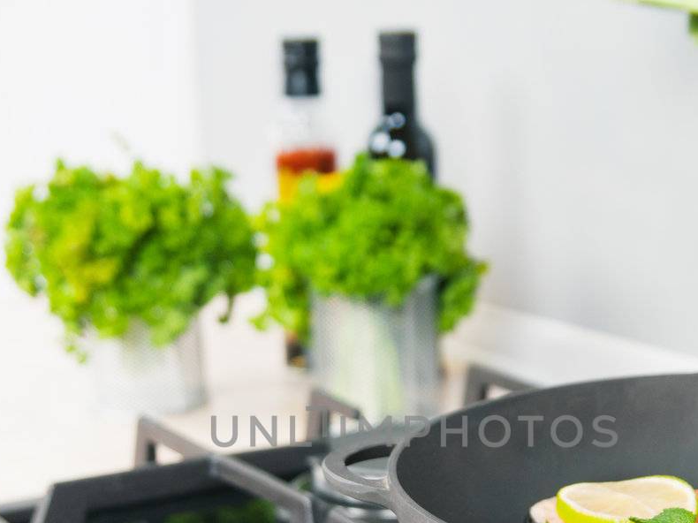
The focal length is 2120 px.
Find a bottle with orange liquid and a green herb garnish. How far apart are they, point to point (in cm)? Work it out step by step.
Bottle with orange liquid: pixel (299, 140), depth ≈ 165.3 cm
Green herb garnish: pixel (130, 247), depth ≈ 153.7 cm
Difference across the image ≈ 15.0 cm
Depth difference = 165.3 - 153.7 = 11.6 cm
Distance = √(difference across the image² + depth difference²) = √(15.0² + 11.6²) = 19.0 cm
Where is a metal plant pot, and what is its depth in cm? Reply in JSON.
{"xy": [379, 352], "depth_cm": 155.2}
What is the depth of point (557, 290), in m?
1.665
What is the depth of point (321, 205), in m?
1.508
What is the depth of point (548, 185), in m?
1.645
